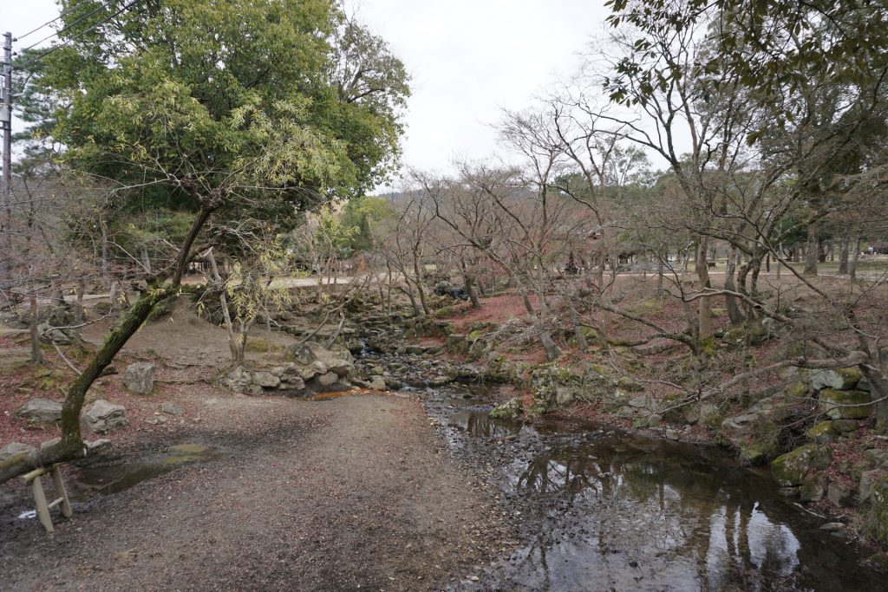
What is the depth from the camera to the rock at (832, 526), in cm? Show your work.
Edges: (819, 527), (845, 527)
True size across the view ≈ 36.7 cm
Apparent size = 845 - 819 = 26 px
Focal length ≈ 490 px
Depth = focal length · true size / apparent size = 490 · 36.7 / 26 = 691.7 cm
